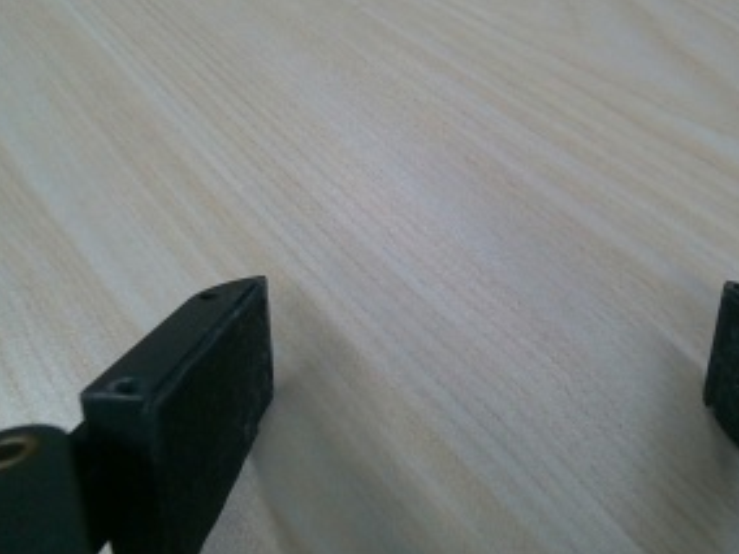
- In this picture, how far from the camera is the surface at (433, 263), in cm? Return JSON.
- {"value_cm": 11.5}
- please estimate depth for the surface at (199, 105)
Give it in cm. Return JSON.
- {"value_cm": 14.2}
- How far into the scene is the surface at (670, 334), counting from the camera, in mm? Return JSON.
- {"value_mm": 103}
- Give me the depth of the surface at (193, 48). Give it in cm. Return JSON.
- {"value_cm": 15.2}
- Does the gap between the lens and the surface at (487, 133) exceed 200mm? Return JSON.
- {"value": false}
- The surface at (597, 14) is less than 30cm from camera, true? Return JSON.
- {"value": true}
